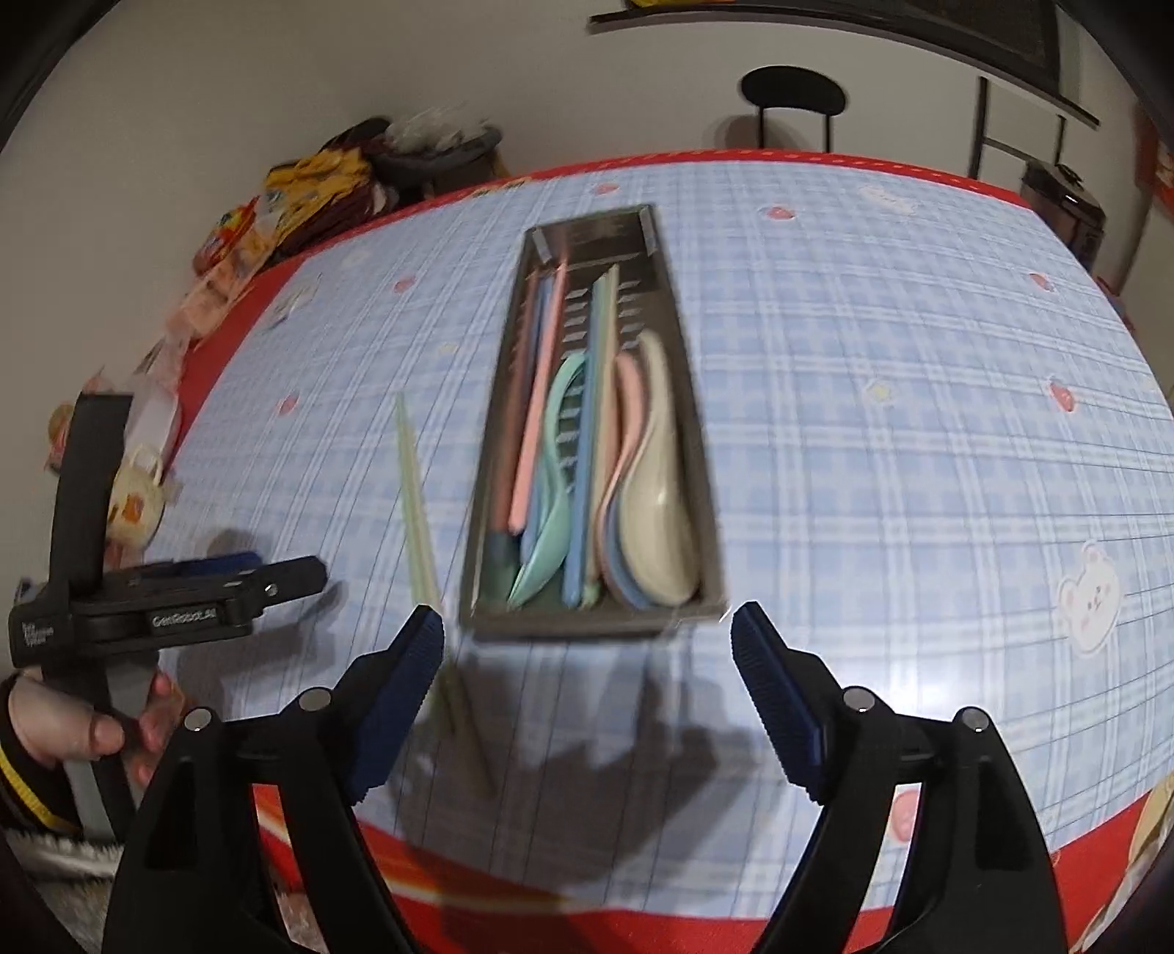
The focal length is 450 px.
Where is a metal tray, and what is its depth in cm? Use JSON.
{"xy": [621, 236], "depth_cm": 29.6}
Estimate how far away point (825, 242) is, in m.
0.276
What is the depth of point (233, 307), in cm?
59.2
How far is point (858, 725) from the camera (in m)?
0.062
